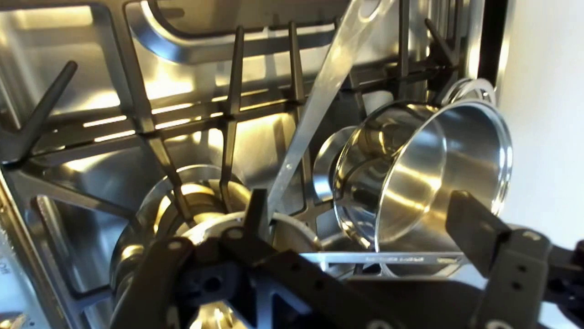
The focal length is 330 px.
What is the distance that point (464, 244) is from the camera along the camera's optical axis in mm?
144

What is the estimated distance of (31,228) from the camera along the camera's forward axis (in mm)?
264

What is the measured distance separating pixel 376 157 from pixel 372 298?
11.62 inches

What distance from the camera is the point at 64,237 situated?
0.309m

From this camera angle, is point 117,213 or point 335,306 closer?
point 335,306

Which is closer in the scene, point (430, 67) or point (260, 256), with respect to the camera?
point (260, 256)

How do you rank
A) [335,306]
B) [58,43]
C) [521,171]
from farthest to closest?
[521,171], [58,43], [335,306]

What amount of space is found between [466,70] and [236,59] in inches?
12.83

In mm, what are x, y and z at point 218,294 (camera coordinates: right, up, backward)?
(-26, -44, -115)

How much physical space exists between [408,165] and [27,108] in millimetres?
424

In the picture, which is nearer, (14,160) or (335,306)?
(335,306)

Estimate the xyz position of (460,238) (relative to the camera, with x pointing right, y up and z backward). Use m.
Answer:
(0.073, -0.032, -0.148)

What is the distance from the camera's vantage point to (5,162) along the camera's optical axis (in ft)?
0.795

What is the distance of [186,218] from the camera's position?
290 mm

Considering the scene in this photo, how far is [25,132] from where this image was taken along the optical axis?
243mm

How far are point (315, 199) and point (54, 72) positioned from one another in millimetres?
286

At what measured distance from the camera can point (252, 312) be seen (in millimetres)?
103

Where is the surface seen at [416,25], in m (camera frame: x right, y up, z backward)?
(0.162, 0.186, -0.443)

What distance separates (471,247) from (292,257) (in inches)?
3.42

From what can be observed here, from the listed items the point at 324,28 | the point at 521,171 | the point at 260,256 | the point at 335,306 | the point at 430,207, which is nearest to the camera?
the point at 335,306

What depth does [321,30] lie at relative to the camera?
390 mm

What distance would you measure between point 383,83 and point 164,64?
0.260m

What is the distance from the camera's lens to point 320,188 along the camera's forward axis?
43.6cm
